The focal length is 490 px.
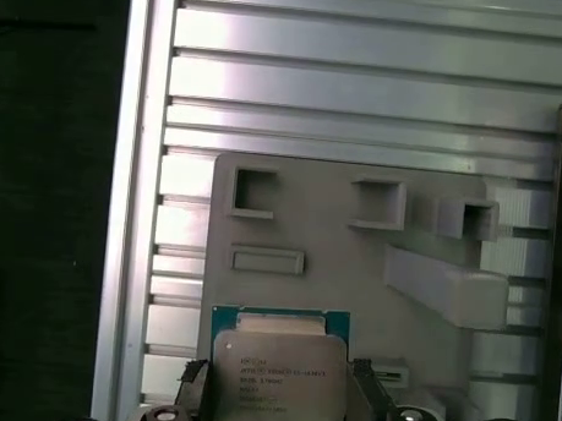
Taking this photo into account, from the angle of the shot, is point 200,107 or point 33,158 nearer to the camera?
point 200,107

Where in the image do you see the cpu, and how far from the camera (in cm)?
(277,388), 15.6 cm

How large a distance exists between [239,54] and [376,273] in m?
0.205

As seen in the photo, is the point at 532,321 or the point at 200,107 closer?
the point at 200,107

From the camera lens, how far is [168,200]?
38.2cm

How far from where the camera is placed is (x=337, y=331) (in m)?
0.167

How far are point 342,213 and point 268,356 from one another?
0.787 feet

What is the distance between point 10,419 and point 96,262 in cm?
43.9

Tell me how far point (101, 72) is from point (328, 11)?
0.921 metres

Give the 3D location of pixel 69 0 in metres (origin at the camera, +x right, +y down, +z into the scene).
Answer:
(-0.523, -0.519, 1.139)

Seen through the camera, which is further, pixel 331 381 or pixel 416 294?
pixel 416 294

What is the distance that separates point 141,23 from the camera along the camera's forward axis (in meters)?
0.371

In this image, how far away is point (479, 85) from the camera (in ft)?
1.311

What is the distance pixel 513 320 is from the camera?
0.407 m

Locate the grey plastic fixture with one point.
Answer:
[348,244]

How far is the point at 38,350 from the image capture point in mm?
1159

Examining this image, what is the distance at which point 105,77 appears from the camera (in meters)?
1.153

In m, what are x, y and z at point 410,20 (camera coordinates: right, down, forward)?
(0.105, -0.154, 0.392)

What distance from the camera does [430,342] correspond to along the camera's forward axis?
39.6 centimetres
